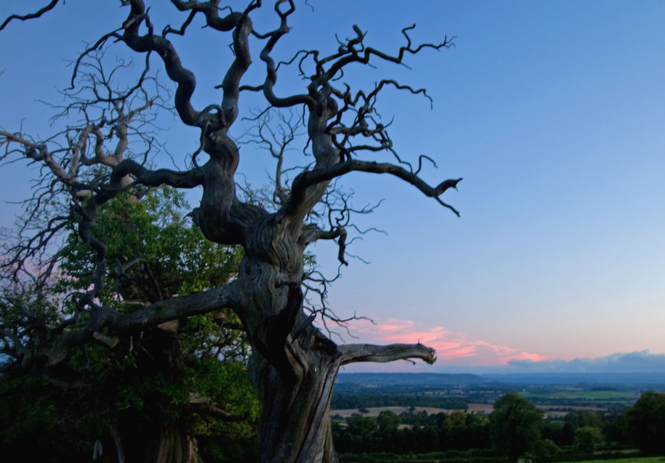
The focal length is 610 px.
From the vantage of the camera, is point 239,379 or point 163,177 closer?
point 163,177

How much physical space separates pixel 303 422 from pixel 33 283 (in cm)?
797

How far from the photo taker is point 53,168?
16525 mm

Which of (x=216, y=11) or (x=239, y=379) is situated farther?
(x=239, y=379)

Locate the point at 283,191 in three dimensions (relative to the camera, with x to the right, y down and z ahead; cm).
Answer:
(-124, -109, 1643)

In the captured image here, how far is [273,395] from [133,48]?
27.1 feet

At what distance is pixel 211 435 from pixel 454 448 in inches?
1817

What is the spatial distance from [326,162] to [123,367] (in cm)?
1230

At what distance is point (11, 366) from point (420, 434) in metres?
58.3

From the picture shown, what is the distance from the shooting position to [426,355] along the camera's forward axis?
14.7m

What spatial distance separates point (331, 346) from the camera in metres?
13.4

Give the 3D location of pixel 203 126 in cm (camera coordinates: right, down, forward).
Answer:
(-282, -235, 1398)

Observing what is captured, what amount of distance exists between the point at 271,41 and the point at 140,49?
2910 millimetres

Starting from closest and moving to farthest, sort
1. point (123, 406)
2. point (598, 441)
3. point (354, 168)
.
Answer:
1. point (354, 168)
2. point (123, 406)
3. point (598, 441)

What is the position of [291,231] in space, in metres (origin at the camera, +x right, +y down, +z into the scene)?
(-0.87, -0.01, 13.92)

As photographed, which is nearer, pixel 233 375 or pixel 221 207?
pixel 221 207

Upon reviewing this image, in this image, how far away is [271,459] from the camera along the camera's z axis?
12627 mm

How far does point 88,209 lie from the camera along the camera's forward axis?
14804mm

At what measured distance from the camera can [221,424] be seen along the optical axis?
26225 millimetres

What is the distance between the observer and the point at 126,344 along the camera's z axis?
22658 mm

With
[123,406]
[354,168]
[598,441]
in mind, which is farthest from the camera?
[598,441]

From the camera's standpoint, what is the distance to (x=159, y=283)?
78.8 feet

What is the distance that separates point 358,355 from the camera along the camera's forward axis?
13955 mm
